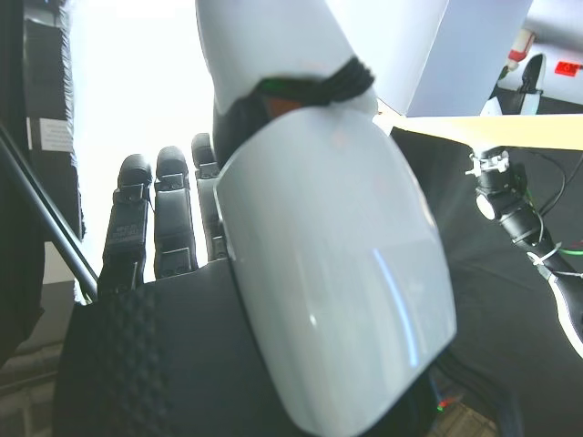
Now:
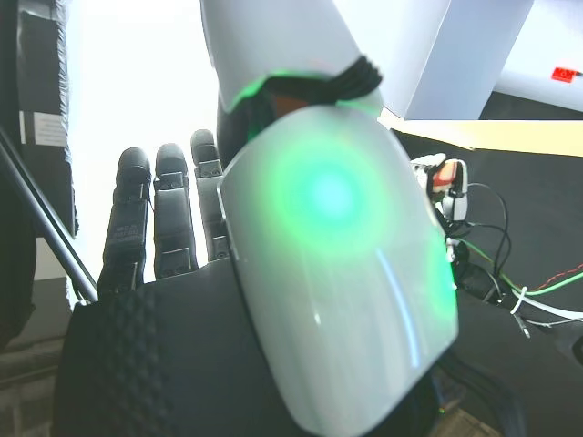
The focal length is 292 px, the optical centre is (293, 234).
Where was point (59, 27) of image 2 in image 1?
[63, 34]
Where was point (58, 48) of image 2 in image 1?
[62, 54]
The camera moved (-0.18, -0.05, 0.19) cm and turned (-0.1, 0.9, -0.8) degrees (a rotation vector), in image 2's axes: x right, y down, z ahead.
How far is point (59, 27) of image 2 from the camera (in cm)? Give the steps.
Same point in image 1: (63, 34)
Lens distortion: too large to triangulate
Estimated depth ≈ 29.4 cm
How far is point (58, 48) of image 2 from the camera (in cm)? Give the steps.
Same point in image 1: (62, 54)
Lens distortion: too large to triangulate
Estimated depth ≈ 30.2 cm
